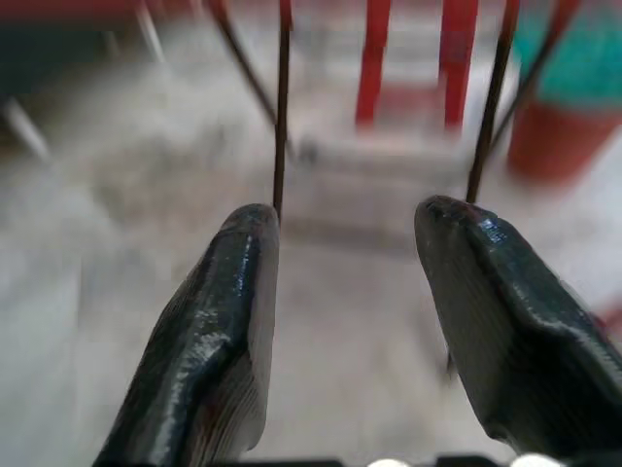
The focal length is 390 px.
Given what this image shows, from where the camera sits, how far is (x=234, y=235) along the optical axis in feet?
0.238

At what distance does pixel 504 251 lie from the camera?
0.065 metres

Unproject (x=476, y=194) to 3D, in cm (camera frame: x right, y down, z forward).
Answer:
(32.8, -7.2, 77.5)

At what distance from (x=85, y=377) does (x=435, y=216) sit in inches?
37.30

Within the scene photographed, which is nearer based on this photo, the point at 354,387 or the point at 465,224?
the point at 465,224

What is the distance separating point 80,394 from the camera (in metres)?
0.804

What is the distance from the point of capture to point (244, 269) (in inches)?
2.55

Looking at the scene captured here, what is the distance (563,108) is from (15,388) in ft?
4.332

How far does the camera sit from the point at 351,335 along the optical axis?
0.813 m

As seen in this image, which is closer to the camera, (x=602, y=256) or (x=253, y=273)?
(x=253, y=273)

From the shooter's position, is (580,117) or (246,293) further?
(580,117)

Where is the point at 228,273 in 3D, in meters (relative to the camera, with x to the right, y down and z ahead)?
(-0.013, 0.007, 0.064)

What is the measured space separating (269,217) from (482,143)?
29.02 inches

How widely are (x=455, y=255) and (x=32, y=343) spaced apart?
1.073 m

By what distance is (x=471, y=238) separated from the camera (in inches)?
2.70

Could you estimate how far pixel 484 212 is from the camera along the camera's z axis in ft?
0.254

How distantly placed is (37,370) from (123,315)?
200mm

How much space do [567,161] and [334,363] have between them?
2.293 ft

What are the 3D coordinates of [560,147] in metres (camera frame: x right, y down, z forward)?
(0.564, -0.188, 0.882)

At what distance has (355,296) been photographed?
855 millimetres

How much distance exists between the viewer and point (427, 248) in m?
0.095
